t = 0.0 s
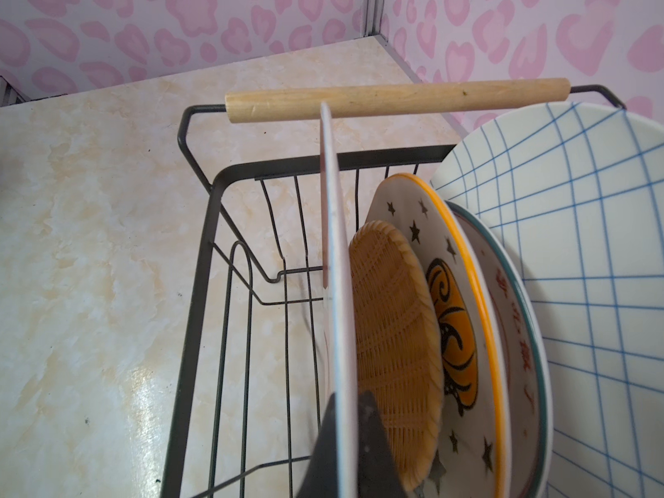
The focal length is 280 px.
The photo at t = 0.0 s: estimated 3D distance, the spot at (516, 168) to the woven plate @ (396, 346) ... 13.5 cm
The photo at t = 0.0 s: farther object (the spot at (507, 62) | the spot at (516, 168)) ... the spot at (507, 62)
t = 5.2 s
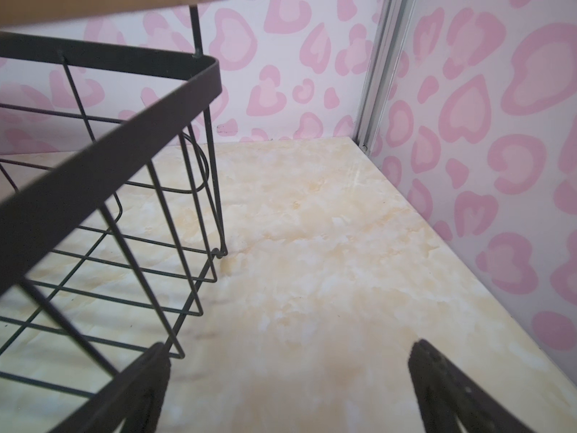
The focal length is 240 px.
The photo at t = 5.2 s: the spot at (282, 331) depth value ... 19.0 cm
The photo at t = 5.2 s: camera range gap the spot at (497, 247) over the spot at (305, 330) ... 8.8 cm
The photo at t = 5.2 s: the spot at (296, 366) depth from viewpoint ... 17.3 cm
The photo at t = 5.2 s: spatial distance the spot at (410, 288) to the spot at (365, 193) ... 14.0 cm
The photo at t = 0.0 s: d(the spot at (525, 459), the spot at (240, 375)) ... 25.1 cm
